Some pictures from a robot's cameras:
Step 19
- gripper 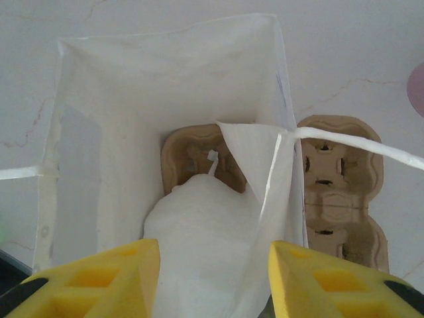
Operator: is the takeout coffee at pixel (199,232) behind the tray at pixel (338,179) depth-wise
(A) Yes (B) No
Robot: B
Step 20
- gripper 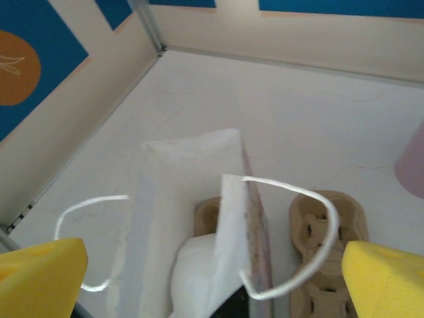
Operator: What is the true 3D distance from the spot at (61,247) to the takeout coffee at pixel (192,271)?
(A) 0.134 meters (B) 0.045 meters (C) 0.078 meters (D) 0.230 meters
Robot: D
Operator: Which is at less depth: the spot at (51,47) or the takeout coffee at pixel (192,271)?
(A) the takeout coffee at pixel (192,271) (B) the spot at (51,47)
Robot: A
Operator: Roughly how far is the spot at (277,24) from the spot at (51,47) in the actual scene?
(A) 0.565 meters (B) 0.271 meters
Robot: A
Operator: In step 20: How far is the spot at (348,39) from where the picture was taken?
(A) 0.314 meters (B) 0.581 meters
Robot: B
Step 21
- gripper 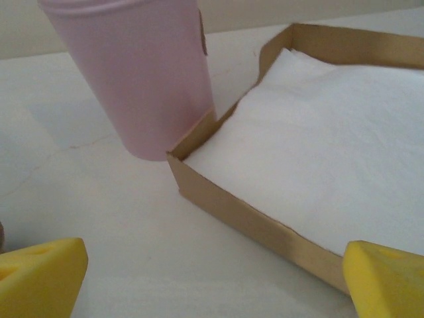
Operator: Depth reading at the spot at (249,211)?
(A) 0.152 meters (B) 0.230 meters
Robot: A
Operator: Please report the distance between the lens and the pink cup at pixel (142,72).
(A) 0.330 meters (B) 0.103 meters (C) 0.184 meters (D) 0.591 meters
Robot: C
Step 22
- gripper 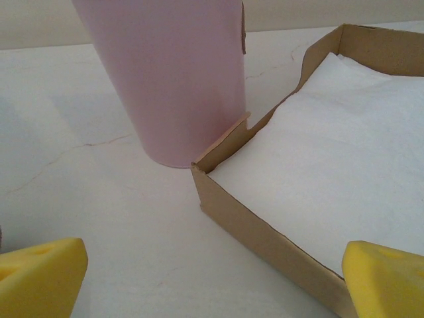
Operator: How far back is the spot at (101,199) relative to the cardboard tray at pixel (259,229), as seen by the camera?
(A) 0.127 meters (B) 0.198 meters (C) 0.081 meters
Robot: C
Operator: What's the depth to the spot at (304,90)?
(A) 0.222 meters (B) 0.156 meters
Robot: A
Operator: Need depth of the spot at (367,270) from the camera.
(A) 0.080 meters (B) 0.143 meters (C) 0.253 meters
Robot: A
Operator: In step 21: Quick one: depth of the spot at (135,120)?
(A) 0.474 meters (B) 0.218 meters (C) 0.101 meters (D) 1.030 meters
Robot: B
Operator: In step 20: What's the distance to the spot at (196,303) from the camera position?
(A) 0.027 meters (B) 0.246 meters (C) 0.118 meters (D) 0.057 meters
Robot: B
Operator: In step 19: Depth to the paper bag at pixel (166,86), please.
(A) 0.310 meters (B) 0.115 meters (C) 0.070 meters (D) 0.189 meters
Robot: D
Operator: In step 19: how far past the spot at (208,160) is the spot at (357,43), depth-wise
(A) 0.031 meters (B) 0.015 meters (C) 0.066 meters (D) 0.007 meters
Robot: C
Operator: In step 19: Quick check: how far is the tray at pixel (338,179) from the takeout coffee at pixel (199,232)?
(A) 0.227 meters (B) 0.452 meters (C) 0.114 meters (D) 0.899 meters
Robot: A
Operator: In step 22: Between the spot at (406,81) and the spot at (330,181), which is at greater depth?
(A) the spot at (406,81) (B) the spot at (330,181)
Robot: A
